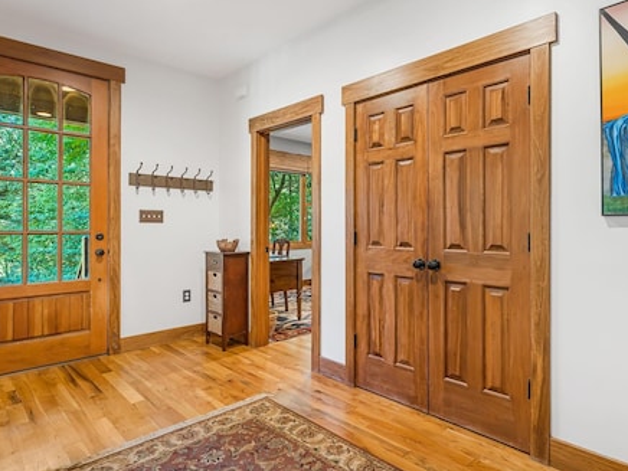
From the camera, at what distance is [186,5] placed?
9.86 feet

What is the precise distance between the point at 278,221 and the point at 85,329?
159 inches

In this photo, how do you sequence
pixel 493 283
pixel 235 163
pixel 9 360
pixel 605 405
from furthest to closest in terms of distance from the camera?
pixel 235 163, pixel 9 360, pixel 493 283, pixel 605 405

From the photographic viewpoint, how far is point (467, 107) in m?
2.25

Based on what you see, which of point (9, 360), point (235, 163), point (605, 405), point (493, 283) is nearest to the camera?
point (605, 405)

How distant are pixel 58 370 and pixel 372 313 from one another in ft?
8.44

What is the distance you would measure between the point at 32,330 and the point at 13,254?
0.62 meters

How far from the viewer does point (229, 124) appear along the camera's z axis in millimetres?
4374

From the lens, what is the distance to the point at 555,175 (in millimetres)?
1879

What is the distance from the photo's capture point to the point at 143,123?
409 centimetres

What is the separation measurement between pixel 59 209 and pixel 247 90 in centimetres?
191

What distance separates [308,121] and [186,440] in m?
2.41

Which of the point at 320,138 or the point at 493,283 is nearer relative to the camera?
the point at 493,283

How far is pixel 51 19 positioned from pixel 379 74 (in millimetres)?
2606

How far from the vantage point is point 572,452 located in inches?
71.9

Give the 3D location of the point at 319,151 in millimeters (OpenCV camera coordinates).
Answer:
(53, -655, 3238)

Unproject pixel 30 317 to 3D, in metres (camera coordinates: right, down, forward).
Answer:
(-2.21, 0.64, 3.56)

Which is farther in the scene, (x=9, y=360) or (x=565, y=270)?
(x=9, y=360)

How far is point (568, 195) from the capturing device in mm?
1841

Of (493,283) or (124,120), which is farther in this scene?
(124,120)

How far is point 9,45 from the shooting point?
3.41m

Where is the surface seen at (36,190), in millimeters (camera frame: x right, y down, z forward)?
(-2186, -364, 3567)

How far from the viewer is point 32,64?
3.55 meters
